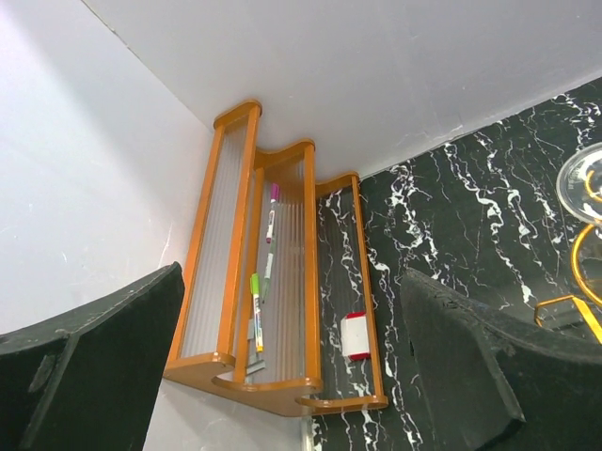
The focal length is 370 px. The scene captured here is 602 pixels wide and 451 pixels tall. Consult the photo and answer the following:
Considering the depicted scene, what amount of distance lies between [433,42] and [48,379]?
726 mm

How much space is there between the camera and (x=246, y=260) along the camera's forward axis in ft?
2.22

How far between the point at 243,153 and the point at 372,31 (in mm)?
301

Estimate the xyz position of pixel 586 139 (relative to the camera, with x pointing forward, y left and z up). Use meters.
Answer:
(0.620, -0.498, 0.151)

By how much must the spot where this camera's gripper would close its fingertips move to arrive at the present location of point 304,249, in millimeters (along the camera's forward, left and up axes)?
(482, -19, -18)

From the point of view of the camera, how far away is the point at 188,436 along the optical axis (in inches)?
17.91

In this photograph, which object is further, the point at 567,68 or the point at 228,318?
the point at 567,68

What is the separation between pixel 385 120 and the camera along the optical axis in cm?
75.2

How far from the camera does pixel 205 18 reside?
22.91 inches

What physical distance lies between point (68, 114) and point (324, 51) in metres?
0.42

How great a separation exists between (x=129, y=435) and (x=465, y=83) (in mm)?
774

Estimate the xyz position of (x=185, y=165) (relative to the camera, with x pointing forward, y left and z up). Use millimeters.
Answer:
(634, 186, 107)

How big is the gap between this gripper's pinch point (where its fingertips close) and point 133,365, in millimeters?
66

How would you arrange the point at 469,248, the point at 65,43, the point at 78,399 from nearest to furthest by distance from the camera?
1. the point at 78,399
2. the point at 65,43
3. the point at 469,248

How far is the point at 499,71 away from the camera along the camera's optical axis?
26.65 inches

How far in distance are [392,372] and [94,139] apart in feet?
1.83

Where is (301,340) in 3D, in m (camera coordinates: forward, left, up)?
(0.546, -0.011, -0.167)

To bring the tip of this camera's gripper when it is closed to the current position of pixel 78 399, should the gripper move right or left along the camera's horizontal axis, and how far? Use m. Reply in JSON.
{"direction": "left", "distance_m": 0.044}

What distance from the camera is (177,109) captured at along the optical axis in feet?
2.19

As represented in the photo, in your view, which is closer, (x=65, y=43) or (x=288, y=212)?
(x=65, y=43)

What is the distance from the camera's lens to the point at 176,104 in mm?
669

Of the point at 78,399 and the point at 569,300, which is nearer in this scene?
the point at 78,399

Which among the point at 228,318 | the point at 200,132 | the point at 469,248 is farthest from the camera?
the point at 200,132

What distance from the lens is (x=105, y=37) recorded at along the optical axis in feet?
1.84

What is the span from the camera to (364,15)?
598 millimetres

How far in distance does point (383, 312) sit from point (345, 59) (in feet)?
1.49

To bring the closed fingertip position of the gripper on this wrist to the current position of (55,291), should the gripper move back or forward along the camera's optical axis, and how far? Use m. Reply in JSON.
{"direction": "forward", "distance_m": 0.225}
